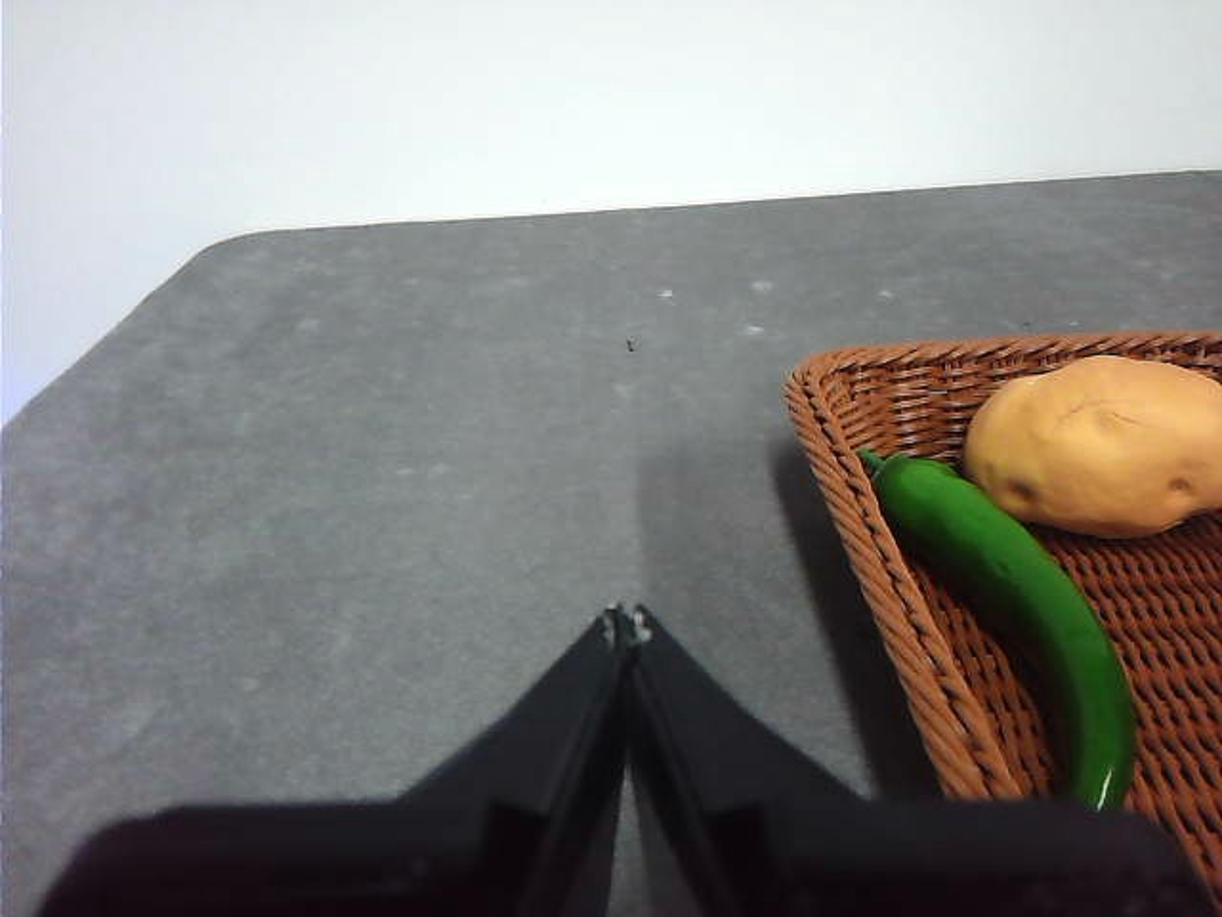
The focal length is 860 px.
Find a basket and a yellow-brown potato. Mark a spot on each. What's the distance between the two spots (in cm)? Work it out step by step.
Basket: pixel (909, 400), depth ≈ 36.7 cm
Yellow-brown potato: pixel (1104, 444), depth ≈ 29.7 cm
Offset in the image plane ≈ 4.8 cm
Depth offset = 36.7 - 29.7 = 7.0 cm
Distance = √(offset in the image plane² + depth offset²) = √(4.8² + 7.0²) = 8.5 cm
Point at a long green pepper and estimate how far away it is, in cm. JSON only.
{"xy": [1012, 583], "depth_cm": 27.3}
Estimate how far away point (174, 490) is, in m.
0.41
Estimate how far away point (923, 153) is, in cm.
76.6
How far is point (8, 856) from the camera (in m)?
0.25
